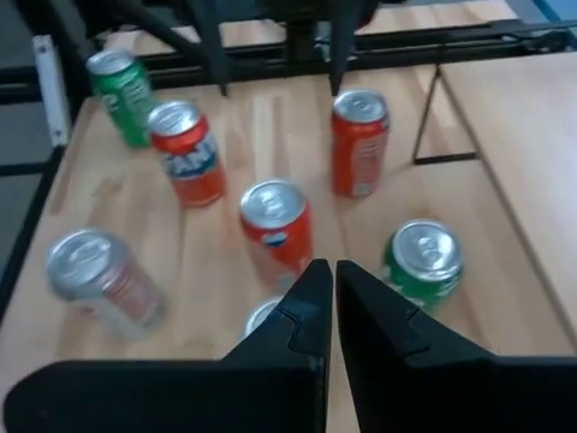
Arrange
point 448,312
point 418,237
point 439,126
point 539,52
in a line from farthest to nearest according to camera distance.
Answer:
point 539,52 > point 439,126 > point 448,312 > point 418,237

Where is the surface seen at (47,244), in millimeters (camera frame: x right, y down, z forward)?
(-292, 34, 482)

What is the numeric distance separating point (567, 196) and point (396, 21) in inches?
21.74

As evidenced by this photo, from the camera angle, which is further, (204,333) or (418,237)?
(204,333)

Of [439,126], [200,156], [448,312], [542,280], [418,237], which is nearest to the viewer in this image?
[542,280]

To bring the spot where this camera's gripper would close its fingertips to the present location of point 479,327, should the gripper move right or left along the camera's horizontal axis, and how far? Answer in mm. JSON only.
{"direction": "right", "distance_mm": 175}

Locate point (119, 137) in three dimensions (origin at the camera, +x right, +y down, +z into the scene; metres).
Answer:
(-0.250, -0.117, 0.585)

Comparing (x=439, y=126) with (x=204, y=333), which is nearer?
(x=204, y=333)

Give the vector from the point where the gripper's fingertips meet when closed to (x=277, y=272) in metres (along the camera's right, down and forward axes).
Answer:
(-0.025, 0.036, 0.271)

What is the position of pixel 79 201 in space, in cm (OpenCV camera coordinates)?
(-27.2, -2.0, 51.8)

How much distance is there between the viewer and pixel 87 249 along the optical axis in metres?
0.33

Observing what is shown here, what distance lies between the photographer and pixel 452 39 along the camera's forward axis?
25.33 inches

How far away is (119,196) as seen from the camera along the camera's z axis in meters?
0.52

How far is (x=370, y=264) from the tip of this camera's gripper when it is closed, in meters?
0.33

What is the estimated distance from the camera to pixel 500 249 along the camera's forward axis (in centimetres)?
42.7

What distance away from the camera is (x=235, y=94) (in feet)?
2.05

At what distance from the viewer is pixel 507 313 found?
0.39 meters

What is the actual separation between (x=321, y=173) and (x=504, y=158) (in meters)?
0.24

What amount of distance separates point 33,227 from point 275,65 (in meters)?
0.42

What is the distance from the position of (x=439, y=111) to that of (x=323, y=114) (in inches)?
6.71

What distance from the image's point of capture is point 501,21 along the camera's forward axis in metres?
0.66

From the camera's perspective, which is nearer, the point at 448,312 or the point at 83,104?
the point at 448,312

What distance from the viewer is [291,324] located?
0.07 metres

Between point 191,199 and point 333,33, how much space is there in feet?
0.97

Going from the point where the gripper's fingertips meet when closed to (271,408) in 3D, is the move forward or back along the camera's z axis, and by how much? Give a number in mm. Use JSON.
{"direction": "back", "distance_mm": 72}

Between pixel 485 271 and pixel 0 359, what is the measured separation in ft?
1.68

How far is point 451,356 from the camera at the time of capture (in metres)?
0.06
